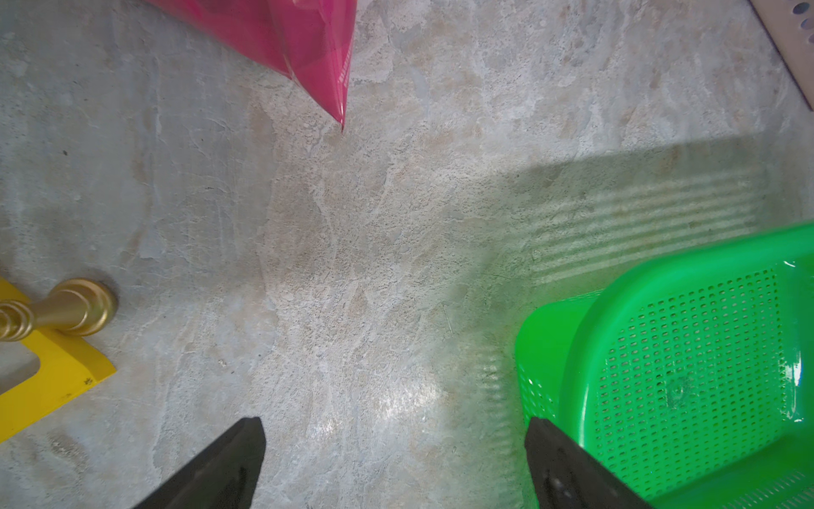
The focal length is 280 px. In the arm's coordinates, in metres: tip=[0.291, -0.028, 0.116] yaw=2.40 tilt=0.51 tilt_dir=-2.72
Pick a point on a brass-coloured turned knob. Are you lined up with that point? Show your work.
Brass-coloured turned knob: pixel (71, 308)
Spot straight below the gripper: (364, 341)
Error right in the image ~ -0.154 m
Error up in the image ~ 0.029 m
Image right, in the arm's axes = (cos(yaw), sin(yaw)) = (cos(2.40), sin(2.40)) = (-0.737, 0.675)
Image up, in the arm's axes = (-sin(yaw), cos(yaw)) = (-0.675, -0.737)
Move = error right * image right + error up * image up = -0.154 * (-0.737, 0.675) + 0.029 * (-0.675, -0.737) = (0.094, -0.125) m
Target = tip + move = (0.291, -0.028) + (0.094, -0.125) = (0.385, -0.153) m
Distance to move = sqrt(0.094**2 + (-0.125)**2) = 0.156 m
Lined up (within 0.02 m)? 0.156 >= 0.02, so no
